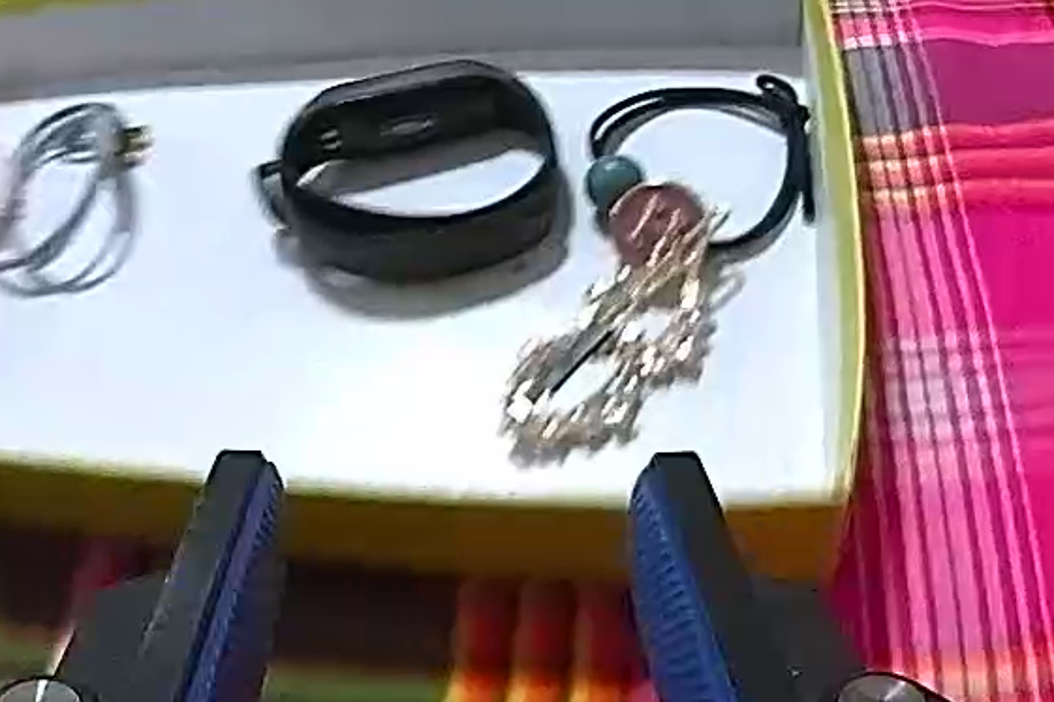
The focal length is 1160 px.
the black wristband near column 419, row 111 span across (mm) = 68
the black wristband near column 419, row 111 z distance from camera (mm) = 267
